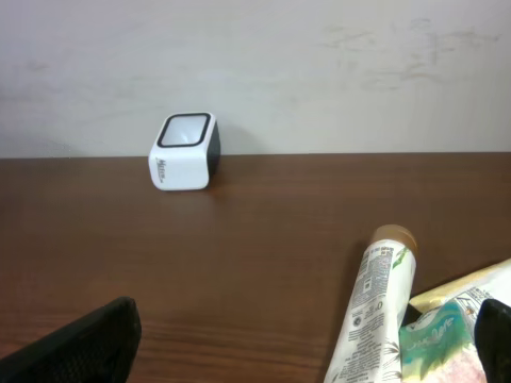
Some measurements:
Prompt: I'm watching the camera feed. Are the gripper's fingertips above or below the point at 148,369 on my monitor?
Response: above

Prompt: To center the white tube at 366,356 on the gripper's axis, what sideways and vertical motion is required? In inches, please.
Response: right: 1.6 inches, down: 4.9 inches

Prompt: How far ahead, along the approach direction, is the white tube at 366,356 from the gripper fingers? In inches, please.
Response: 3.5 inches

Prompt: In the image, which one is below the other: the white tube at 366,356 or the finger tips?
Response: the white tube at 366,356

